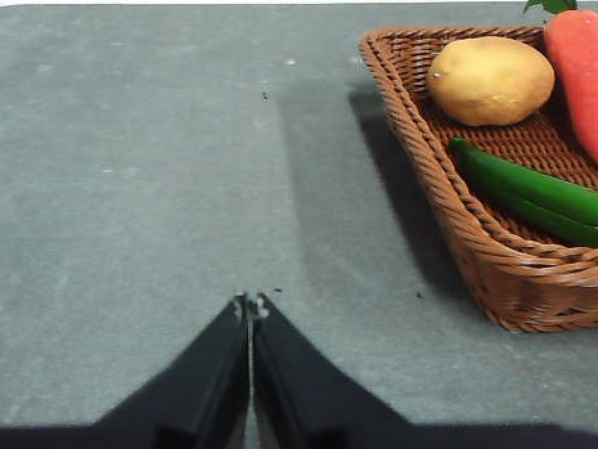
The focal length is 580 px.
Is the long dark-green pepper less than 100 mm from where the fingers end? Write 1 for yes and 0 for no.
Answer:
0
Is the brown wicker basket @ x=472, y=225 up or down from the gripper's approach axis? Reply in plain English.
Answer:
Shift down.
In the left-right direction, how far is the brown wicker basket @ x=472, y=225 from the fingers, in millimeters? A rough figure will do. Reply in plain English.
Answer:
Just about 96 mm right.
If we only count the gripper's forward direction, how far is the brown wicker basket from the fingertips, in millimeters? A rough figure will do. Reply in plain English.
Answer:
Looks like 118 mm.
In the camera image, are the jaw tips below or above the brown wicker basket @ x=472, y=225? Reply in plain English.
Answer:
The jaw tips appear below the brown wicker basket @ x=472, y=225 in the camera image.
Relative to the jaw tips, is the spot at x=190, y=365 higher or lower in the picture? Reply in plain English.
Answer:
The spot at x=190, y=365 is lower in the picture.
